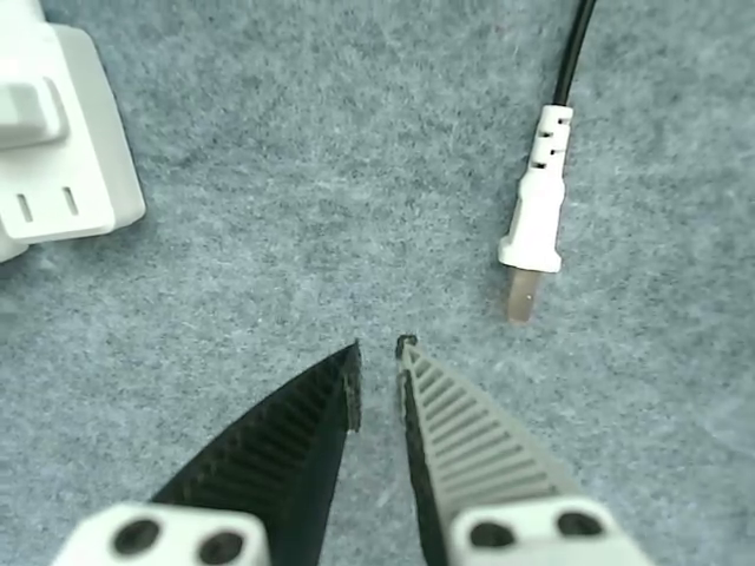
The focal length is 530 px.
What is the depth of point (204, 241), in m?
0.152
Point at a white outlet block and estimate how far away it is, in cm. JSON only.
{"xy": [58, 152], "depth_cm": 12.4}
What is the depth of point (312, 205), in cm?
14.6
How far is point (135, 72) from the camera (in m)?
0.135
